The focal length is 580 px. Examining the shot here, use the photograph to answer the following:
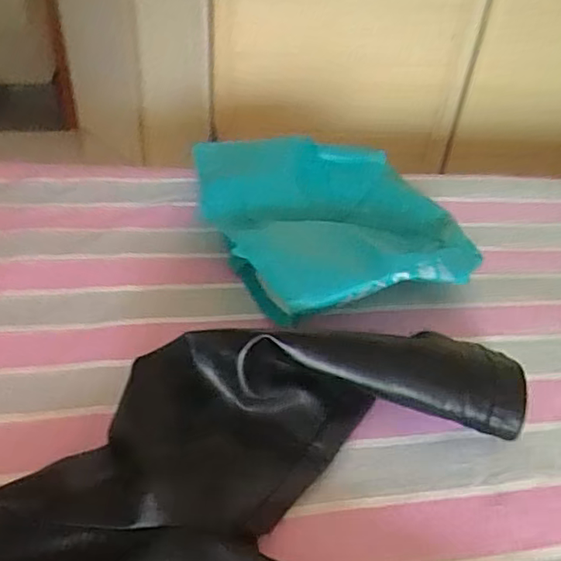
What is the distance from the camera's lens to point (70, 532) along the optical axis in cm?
44.6

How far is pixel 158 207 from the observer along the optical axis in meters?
0.877

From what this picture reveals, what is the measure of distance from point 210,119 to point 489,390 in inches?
50.32

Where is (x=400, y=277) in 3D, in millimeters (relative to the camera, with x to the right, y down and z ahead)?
(133, -3, 643)

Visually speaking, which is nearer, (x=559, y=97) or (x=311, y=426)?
(x=311, y=426)

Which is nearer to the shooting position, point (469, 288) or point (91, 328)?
point (91, 328)

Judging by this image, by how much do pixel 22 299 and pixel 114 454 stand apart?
0.305 metres

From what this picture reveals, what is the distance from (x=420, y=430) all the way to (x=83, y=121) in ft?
5.753

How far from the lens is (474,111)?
1.538 m

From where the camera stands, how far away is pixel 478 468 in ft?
1.871

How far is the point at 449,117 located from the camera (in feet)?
5.056

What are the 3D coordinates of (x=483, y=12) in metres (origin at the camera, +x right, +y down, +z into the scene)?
(0.472, -0.622, 1.348)

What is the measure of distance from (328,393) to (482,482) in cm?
17.0

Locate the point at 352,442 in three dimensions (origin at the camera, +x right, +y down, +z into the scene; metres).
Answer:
(0.071, 0.162, 0.578)

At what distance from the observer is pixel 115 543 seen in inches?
17.18

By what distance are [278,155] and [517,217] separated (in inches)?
16.17

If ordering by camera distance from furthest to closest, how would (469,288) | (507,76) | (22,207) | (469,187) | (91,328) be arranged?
(507,76)
(469,187)
(22,207)
(469,288)
(91,328)

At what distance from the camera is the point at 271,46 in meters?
1.289

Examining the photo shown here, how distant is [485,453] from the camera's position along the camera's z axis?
582mm

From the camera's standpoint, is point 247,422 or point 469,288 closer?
point 247,422

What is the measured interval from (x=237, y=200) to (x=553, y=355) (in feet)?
1.584

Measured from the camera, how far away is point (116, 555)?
0.431 m

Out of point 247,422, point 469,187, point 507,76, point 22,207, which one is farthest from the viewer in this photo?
point 507,76
